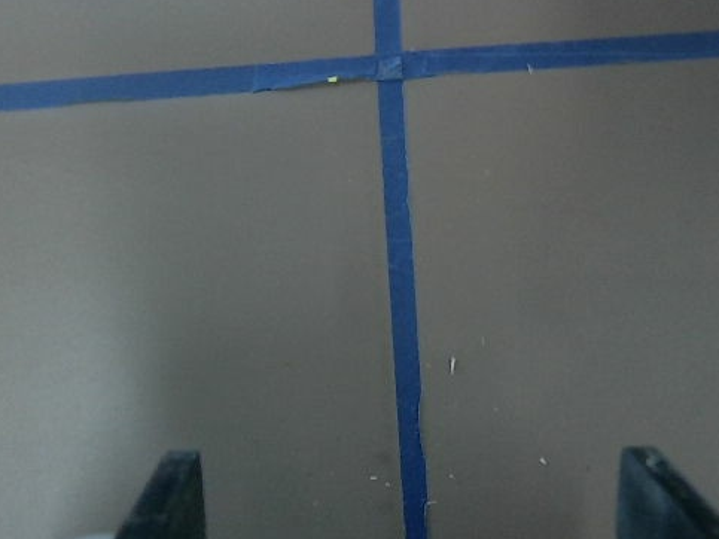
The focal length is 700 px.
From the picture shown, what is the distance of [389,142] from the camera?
259 millimetres

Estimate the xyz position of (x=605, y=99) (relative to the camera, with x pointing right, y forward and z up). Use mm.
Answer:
(92, 261, 64)

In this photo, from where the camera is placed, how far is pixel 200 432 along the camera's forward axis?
26.3 centimetres

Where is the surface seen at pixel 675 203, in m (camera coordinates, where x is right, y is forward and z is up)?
(0.120, 0.264, 0.025)

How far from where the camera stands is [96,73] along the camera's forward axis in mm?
255

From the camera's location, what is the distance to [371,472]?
0.266 m

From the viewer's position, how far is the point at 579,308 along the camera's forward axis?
26.5 centimetres

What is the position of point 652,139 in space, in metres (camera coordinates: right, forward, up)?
(0.110, 0.262, 0.049)

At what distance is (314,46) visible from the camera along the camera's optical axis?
0.256m

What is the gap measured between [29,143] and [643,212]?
0.230m

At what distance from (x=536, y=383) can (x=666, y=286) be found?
0.062 m

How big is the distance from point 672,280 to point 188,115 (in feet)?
0.631

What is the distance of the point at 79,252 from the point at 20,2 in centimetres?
9.2

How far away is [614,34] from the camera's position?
259 mm

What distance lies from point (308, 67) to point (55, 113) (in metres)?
0.094

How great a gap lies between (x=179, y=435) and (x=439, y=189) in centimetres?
13.5

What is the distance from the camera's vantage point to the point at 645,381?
26.8 centimetres

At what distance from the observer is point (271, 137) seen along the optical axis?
0.845 feet
